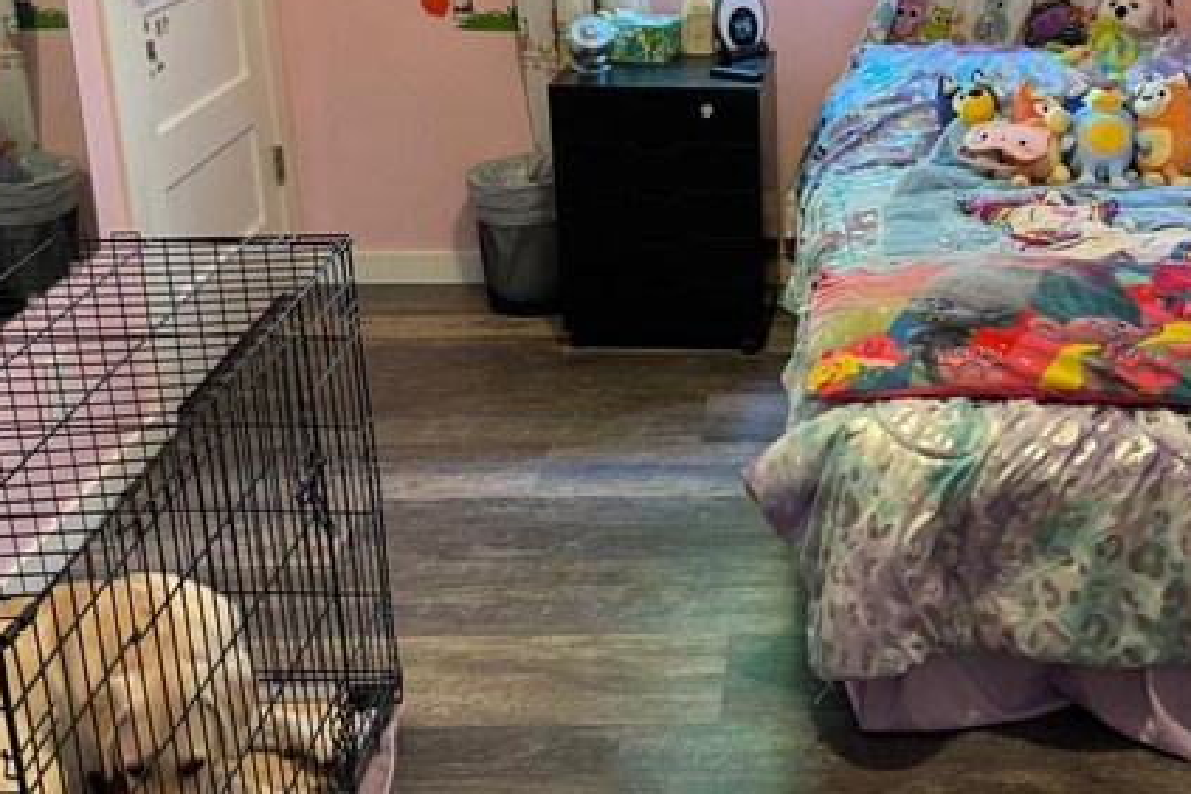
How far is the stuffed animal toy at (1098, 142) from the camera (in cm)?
363.4
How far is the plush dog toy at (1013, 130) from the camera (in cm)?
361.3
